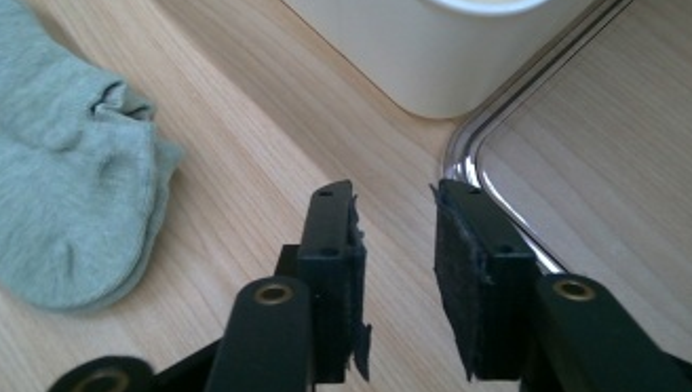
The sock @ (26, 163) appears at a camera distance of 18.0 centimetres.
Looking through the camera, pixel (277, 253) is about 17.7 centimetres away.
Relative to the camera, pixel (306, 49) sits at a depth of 20.4 centimetres.
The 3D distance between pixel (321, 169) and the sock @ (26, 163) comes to 11.5 centimetres.
